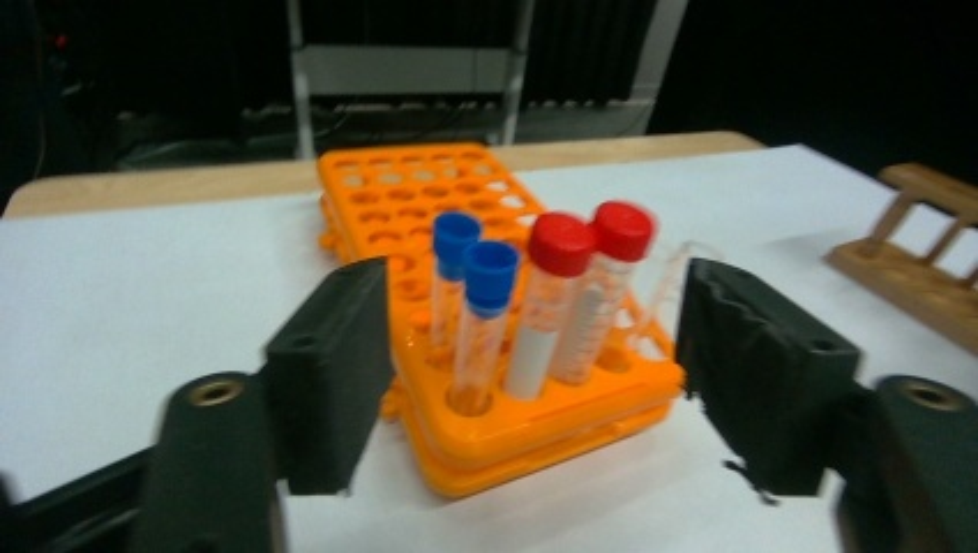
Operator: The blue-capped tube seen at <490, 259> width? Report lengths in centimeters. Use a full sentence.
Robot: In reality, the blue-capped tube seen at <490, 259> is 1.4 cm wide.
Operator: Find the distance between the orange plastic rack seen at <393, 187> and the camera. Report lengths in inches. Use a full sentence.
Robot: The distance from the camera to the orange plastic rack seen at <393, 187> is 12.4 in.
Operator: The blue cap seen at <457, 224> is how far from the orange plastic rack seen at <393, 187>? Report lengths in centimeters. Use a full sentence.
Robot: The segment joining the orange plastic rack seen at <393, 187> and the blue cap seen at <457, 224> has a length of 16.3 cm.
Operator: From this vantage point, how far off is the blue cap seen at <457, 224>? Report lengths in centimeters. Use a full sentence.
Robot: From the viewpoint of this photo, the blue cap seen at <457, 224> is 16.4 cm away.
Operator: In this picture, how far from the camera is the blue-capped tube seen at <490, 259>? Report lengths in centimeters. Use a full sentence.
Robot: Relative to the camera, the blue-capped tube seen at <490, 259> sits at a depth of 14.9 cm.
